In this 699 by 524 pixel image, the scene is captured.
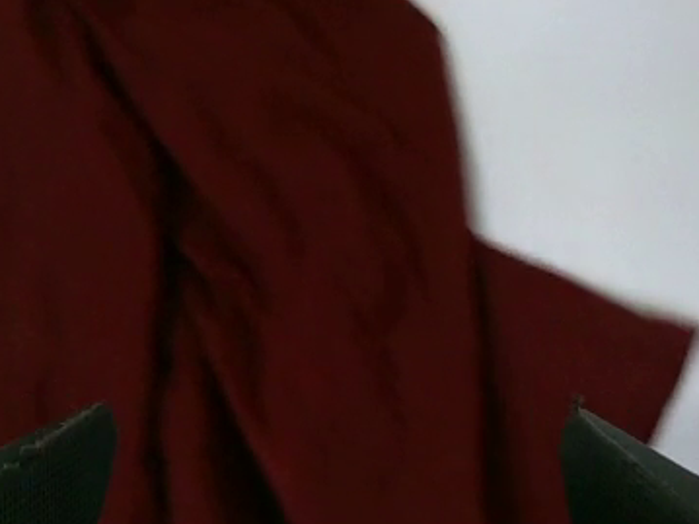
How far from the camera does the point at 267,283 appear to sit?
1.196ft

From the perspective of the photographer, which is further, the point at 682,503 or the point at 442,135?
the point at 442,135

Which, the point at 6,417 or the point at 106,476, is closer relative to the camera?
the point at 106,476

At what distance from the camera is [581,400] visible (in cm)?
31.1

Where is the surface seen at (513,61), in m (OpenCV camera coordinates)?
(0.073, -0.089, 0.348)

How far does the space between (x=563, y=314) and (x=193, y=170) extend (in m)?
0.19

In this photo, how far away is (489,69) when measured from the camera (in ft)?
1.15

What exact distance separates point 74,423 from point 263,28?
28.4 centimetres

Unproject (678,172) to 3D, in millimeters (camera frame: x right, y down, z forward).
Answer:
(136, -37, 316)

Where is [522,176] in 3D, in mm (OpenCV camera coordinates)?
(76, -37, 338)

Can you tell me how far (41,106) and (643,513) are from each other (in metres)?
0.39

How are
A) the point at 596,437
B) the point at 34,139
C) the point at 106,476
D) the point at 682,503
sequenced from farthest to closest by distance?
the point at 34,139, the point at 106,476, the point at 596,437, the point at 682,503

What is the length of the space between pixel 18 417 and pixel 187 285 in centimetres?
12.2

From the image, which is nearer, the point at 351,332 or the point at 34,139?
the point at 351,332

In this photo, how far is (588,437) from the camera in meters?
0.13

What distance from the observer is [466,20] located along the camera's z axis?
14.11 inches

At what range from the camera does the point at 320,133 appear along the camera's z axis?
365mm

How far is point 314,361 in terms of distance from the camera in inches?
13.88

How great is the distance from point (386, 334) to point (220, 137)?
5.05 inches

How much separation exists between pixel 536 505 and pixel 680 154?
157 millimetres

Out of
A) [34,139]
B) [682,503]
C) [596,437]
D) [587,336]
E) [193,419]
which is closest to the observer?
[682,503]

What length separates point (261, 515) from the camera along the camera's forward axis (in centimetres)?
35.0

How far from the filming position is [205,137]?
1.261ft
